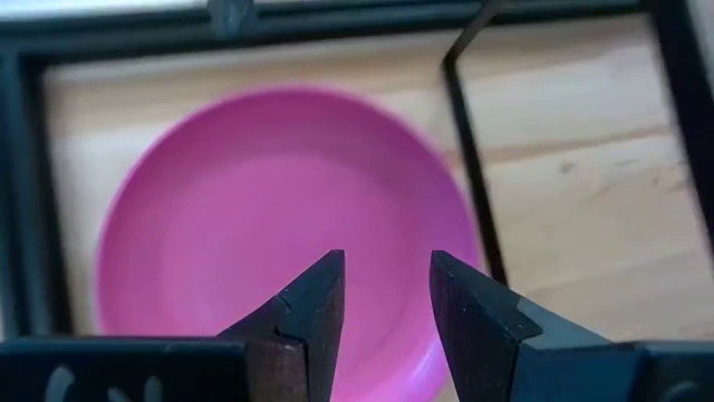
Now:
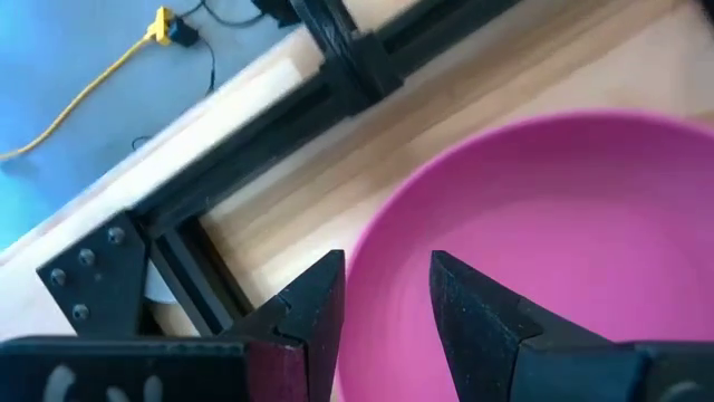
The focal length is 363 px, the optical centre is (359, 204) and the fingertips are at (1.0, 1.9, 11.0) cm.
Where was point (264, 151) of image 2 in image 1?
[136, 41]
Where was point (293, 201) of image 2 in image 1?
[146, 94]
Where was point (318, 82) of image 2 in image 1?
[203, 12]
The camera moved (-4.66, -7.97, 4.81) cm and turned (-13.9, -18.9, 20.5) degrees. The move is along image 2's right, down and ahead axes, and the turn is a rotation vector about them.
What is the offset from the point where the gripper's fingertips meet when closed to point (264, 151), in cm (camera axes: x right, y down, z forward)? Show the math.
Match in image 1: (136, 41)
Lens distortion: small
Corrected for the turn = (136, 41) rotated by (13.9, 18.9, -20.5) degrees = (207, 29)
Disparity in y = 29 - 151 = -122 px
Pixels from centre = 29 - 204 = -175 px
Depth = (focal length * move down - pixels from centre * move ahead) / disparity = (363 * (-7.97) - (-175) * 4.81) / (-122) = (-2893.11 - (-841.75)) / (-122) = -2051.36 / (-122) = 16.8 cm
Right of the camera = (x - centre x) * depth / focal length = (264 - 359) * 16.8 / 363 = -4.4 cm
Down from the camera = (y - centre y) * depth / focal length = (151 - 204) * 16.8 / 363 = -2.5 cm
Offset = (right, down, depth) - fingertips = (-4.4, -2.5, 16.8) - (1.0, 1.9, 11.0) = (-5.4, -4.4, 5.8) cm
Would closing now pinch that exact spot? no
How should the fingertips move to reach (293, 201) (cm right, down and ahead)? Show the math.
Match in image 1: (146, 94)
Lens distortion: small
Corrected for the turn = (146, 94) rotated by (13.9, 18.9, -20.5) degrees = (237, 73)
Disparity in y = 73 - 201 = -128 px
Pixels from centre = 73 - 204 = -131 px
Depth = (focal length * move down - pixels from centre * move ahead) / disparity = (363 * (-7.97) - (-131) * 4.81) / (-128) = (-2893.11 - (-630.11)) / (-128) = -2263 / (-128) = 17.7 cm
Right of the camera = (x - centre x) * depth / focal length = (293 - 359) * 17.7 / 363 = -3.2 cm
Down from the camera = (y - centre y) * depth / focal length = (201 - 204) * 17.7 / 363 = -0.1 cm
Offset = (right, down, depth) - fingertips = (-3.2, -0.1, 17.7) - (1.0, 1.9, 11.0) = (-4.2, -2.0, 6.7) cm
Would closing now pinch that exact spot? no
